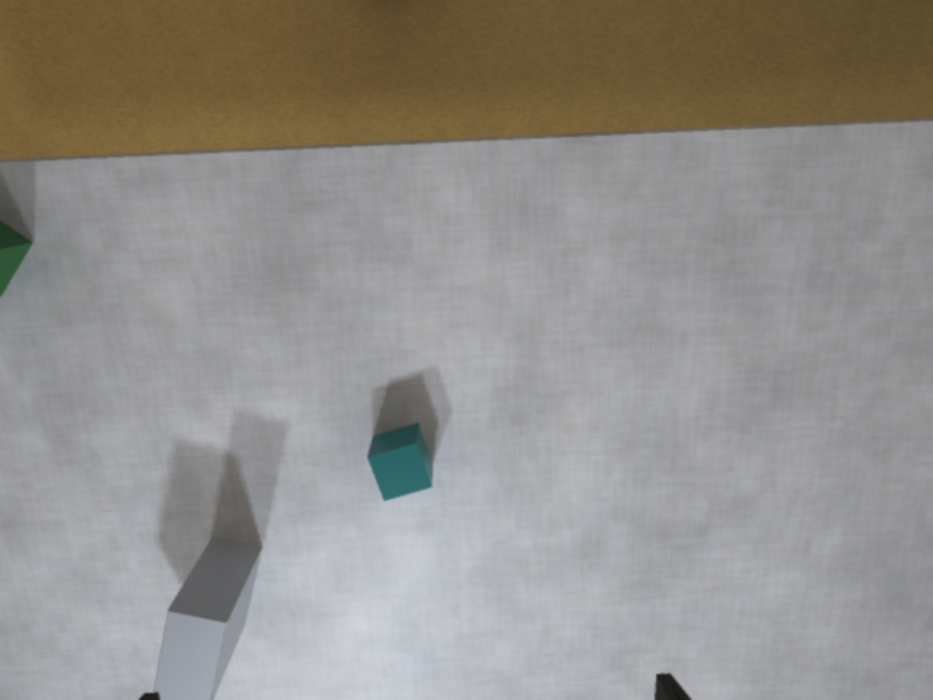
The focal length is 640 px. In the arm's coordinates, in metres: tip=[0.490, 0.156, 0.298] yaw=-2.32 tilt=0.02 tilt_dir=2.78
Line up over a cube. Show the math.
Cube: at (401, 461)
Spot straight below the gripper: (434, 316)
Offset right in the picture ~ -0.022 m
Offset up in the picture ~ -0.082 m
Picture right, in the arm's axes = (cos(yaw), sin(yaw)) = (cos(-2.32), sin(-2.32)) = (-0.681, -0.732)
Picture up, in the arm's axes = (-sin(yaw), cos(yaw)) = (0.732, -0.681)
Move = offset right * picture right + offset up * picture up = -0.022 * (-0.681, -0.732) + (-0.082) * (0.732, -0.681) = (-0.045, 0.072) m
New position = tip + move = (0.490, 0.156) + (-0.045, 0.072) = (0.445, 0.228) m
Length of the move = sqrt((-0.045)**2 + 0.072**2) = 0.085 m
Lined up before the move (within 0.02 m)? 0.085 >= 0.02, so no
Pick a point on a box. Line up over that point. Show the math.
Box: at (206, 621)
Spot straight below the gripper: (434, 316)
Offset right in the picture ~ -0.133 m
Offset up in the picture ~ -0.157 m
Picture right, in the arm's axes = (cos(yaw), sin(yaw)) = (cos(-2.32), sin(-2.32)) = (-0.681, -0.732)
Picture up, in the arm's axes = (-sin(yaw), cos(yaw)) = (0.732, -0.681)
Move = offset right * picture right + offset up * picture up = -0.133 * (-0.681, -0.732) + (-0.157) * (0.732, -0.681) = (-0.024, 0.204) m
New position = tip + move = (0.490, 0.156) + (-0.024, 0.204) = (0.466, 0.360) m
Length of the move = sqrt((-0.024)**2 + 0.204**2) = 0.205 m
Lined up before the move (within 0.02 m)? 0.205 >= 0.02, so no
